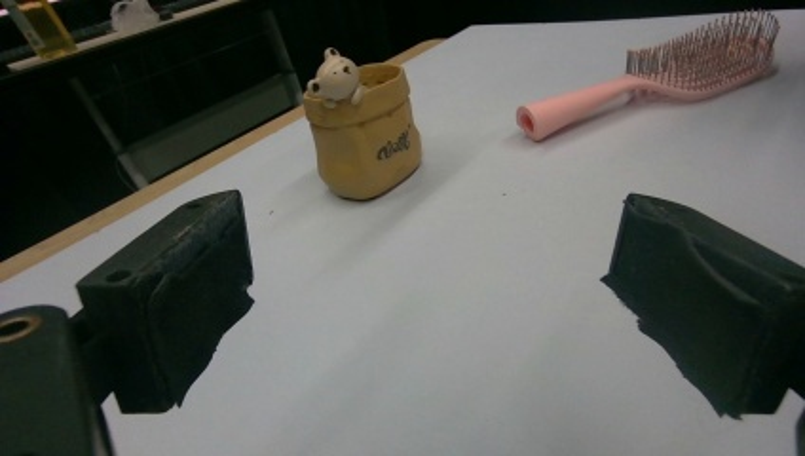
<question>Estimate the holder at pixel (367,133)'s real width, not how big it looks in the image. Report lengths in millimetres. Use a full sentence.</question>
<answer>The holder at pixel (367,133) measures 73 millimetres across.</answer>
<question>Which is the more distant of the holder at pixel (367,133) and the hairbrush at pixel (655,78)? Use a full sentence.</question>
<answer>Out of the holder at pixel (367,133) and the hairbrush at pixel (655,78), the one further from the camera is the hairbrush.</answer>
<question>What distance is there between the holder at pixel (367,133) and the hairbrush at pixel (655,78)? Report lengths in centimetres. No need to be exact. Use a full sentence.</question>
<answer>The Euclidean distance from the holder at pixel (367,133) to the hairbrush at pixel (655,78) measures 24 centimetres.</answer>
